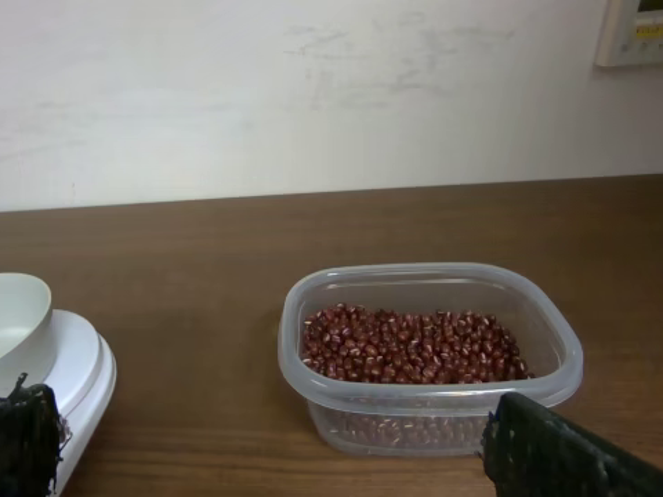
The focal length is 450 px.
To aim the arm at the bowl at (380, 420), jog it 0.053m to the right and 0.111m down.
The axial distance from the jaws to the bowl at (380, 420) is 0.107m.
